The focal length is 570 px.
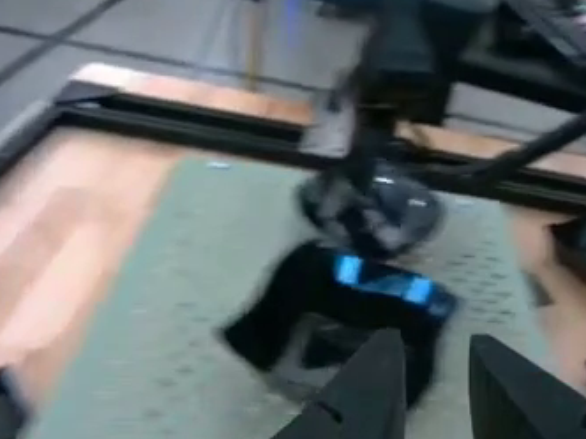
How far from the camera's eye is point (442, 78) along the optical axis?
3.211 feet

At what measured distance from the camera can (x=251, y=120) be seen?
75.1 centimetres

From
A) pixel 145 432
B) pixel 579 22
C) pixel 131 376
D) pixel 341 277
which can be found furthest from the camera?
pixel 579 22

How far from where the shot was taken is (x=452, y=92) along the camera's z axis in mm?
985

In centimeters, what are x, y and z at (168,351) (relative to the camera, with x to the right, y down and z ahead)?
(-5.6, 6.1, 27.1)

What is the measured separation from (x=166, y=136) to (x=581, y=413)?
684 mm

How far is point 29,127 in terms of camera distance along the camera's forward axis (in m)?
0.677

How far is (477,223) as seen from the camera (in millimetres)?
378

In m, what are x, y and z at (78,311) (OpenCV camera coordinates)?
(-0.169, 0.075, 0.490)

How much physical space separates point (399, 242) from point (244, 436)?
0.444 ft

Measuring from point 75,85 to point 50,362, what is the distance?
0.430 m

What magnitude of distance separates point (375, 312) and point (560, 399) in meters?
0.216

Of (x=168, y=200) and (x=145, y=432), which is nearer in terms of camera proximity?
(x=145, y=432)

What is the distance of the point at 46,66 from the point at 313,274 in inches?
108.65

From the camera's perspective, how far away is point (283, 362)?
10.27 inches

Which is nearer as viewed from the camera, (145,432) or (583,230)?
(145,432)

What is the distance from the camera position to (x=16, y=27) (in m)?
3.030

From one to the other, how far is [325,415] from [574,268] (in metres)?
0.590

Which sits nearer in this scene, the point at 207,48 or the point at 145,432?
the point at 145,432

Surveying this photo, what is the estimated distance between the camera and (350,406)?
0.238 feet

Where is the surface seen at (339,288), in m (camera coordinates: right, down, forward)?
(0.024, 0.035, 0.288)

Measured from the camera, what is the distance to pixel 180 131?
0.713 meters

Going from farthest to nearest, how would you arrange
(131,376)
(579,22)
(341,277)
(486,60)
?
(579,22) > (486,60) > (341,277) > (131,376)
